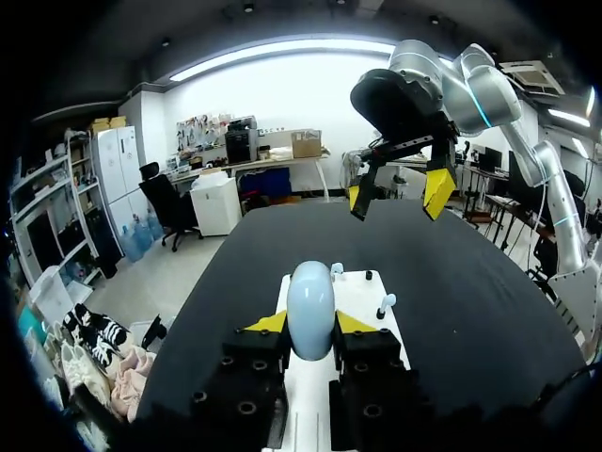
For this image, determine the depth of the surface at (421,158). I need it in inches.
82.1 inches.
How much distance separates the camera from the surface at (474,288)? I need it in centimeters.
I'd estimate 25.7 centimeters.
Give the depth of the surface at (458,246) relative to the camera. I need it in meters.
About 0.377 meters.
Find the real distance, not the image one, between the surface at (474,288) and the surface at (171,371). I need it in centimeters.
Estimated: 48.5 centimeters.
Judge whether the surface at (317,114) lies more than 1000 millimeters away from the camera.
Yes
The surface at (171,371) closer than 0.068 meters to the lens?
No
